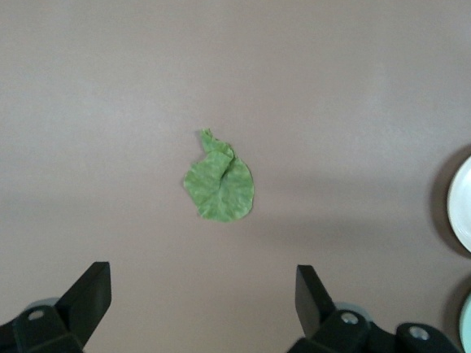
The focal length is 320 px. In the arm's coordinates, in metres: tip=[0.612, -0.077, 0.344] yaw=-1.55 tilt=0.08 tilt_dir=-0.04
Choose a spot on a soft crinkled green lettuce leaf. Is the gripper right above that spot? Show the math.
Soft crinkled green lettuce leaf: pixel (218, 182)
Going straight down, the gripper lands at: (217, 198)
Gap right in the picture ≈ 0.003 m
Gap up in the picture ≈ 0.025 m
Picture right, in the arm's axes = (cos(yaw), sin(yaw)) = (cos(-1.55), sin(-1.55)) = (0.021, -1.000)
Picture up, in the arm's axes = (-sin(yaw), cos(yaw)) = (1.000, 0.021)
Move = gap right · picture right + gap up · picture up = 0.003 · (0.021, -1.000) + 0.025 · (1.000, 0.021) = (0.025, -0.002) m
New position = tip + move = (0.612, -0.077) + (0.025, -0.002) = (0.637, -0.079) m
Length of the move = √(0.025² + (-0.002)²) = 0.025 m
Lined up (within 0.02 m)? 0.025 ≥ 0.02, so no
